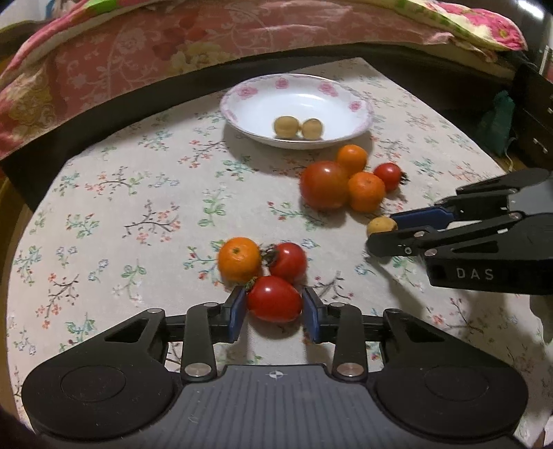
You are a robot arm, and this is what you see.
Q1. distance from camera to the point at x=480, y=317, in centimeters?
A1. 16.3 cm

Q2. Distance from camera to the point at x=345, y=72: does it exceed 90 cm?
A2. no

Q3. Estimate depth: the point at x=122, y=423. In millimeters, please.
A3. 36 mm

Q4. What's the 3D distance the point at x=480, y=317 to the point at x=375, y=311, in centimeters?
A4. 10.5 cm

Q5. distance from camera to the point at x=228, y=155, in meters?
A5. 0.269 m

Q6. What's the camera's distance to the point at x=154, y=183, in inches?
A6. 9.5 in

